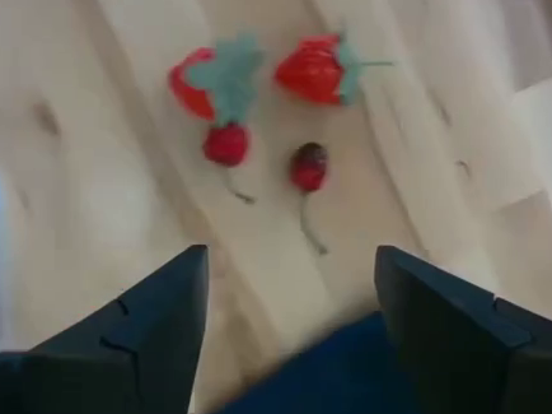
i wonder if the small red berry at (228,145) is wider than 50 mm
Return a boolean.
false
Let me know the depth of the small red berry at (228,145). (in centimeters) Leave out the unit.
19.6
